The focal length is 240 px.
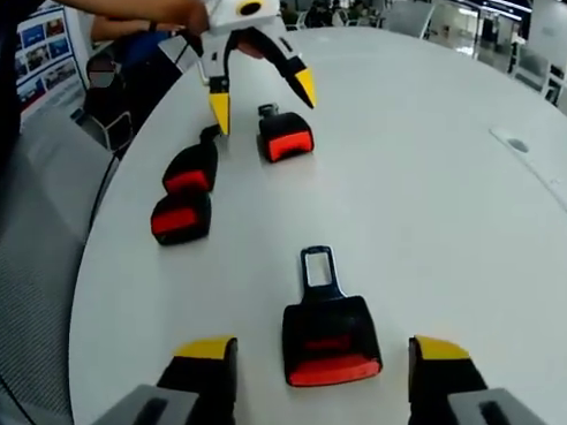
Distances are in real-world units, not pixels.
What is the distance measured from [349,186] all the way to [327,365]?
153 mm

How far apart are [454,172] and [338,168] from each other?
12.3 cm

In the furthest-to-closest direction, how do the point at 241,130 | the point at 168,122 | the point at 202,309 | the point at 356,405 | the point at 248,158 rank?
the point at 168,122 > the point at 241,130 > the point at 248,158 > the point at 202,309 > the point at 356,405

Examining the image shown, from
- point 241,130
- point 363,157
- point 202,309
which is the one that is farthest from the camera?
point 241,130

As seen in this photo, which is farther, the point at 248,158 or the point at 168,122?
the point at 168,122

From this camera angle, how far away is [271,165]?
0.249m

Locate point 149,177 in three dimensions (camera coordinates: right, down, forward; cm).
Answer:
(-18.2, -4.9, 29.1)

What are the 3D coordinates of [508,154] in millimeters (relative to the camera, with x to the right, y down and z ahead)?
(291, -86, 210)

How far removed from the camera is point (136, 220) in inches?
9.33

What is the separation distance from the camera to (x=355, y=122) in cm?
28.6

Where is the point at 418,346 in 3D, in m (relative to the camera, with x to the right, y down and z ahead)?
(0.055, 0.055, 0.078)

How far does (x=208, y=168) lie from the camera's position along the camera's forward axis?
0.746 ft

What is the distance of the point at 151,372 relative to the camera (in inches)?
5.02

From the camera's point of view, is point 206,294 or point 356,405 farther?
point 206,294

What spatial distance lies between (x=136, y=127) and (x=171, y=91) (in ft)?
3.692

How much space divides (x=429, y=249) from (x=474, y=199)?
0.083 metres

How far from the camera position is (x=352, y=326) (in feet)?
0.347

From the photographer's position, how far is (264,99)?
38.5cm

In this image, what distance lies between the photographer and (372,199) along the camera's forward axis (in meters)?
0.195

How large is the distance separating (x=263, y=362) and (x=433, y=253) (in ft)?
0.456

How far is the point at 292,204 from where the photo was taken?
0.207m

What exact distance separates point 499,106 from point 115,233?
676mm
